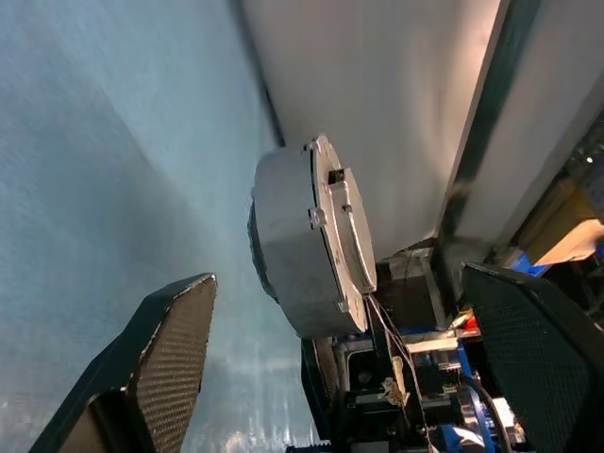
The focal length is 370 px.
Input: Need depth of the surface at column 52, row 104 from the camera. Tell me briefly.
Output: 149 mm or so.
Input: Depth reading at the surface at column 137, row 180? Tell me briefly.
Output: About 212 mm.
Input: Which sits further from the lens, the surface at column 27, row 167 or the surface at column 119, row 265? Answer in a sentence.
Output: The surface at column 119, row 265 lies farther out.
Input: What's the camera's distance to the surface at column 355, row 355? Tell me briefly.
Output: Somewhere near 178 mm.
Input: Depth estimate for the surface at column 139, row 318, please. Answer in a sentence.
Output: The camera is 75 mm from the surface at column 139, row 318.
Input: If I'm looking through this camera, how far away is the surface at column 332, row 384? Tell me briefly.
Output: 169 mm or so.
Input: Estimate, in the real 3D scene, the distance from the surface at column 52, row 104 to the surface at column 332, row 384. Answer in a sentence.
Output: It comes to 169 mm.
